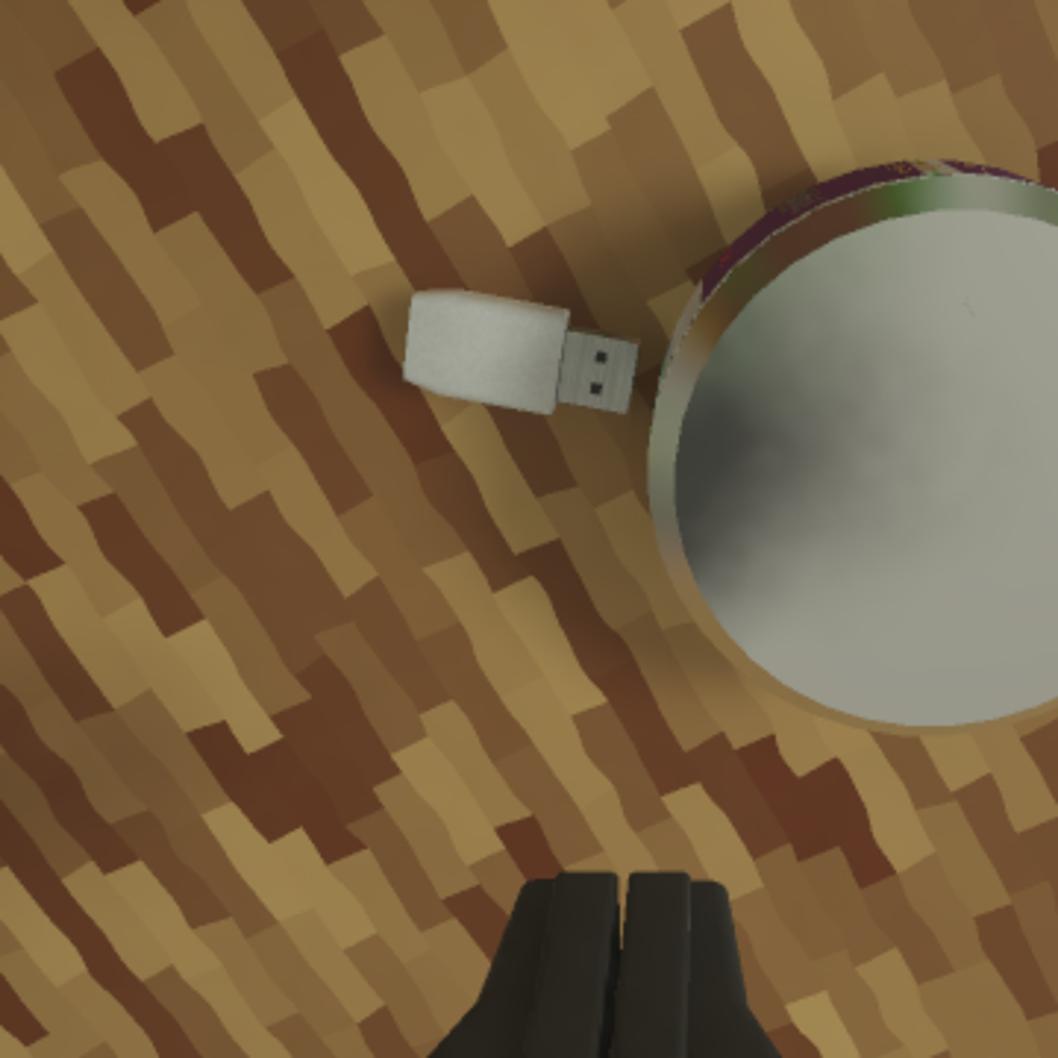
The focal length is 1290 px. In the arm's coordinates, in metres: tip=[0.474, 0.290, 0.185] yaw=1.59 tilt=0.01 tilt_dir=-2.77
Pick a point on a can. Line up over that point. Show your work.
Can: pixel (938, 448)
Going straight down, the gripper lands at: (658, 621)
Error right in the image ≈ 0.042 m
Error up in the image ≈ 0.043 m
Image right, in the arm's axes = (cos(yaw), sin(yaw)) = (cos(1.59), sin(1.59)) = (-0.019, 1.000)
Image up, in the arm's axes = (-sin(yaw), cos(yaw)) = (-1.000, -0.019)
Move = error right · image right + error up · image up = 0.042 · (-0.019, 1.000) + 0.043 · (-1.000, -0.019) = (-0.044, 0.041) m
Goal = tip + move = (0.474, 0.290) + (-0.044, 0.041) = (0.430, 0.331) m
Length of the move = √((-0.044)² + 0.041²) = 0.060 m
Lined up before moving (within 0.02 m)? 0.060 ≥ 0.02, so no
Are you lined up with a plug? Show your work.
Plug: pixel (515, 354)
Going straight down, the gripper lands at: (658, 621)
Error right in the image ≈ -0.021 m
Error up in the image ≈ 0.050 m
Image right, in the arm's axes = (cos(yaw), sin(yaw)) = (cos(1.59), sin(1.59)) = (-0.019, 1.000)
Image up, in the arm's axes = (-sin(yaw), cos(yaw)) = (-1.000, -0.019)
Move = error right · image right + error up · image up = -0.021 · (-0.019, 1.000) + 0.050 · (-1.000, -0.019) = (-0.050, -0.022) m
Goal = tip + move = (0.474, 0.290) + (-0.050, -0.022) = (0.424, 0.268) m
Length of the move = √((-0.050)² + (-0.022)²) = 0.055 m
Lined up (within 0.02 m)? 0.055 ≥ 0.02, so no
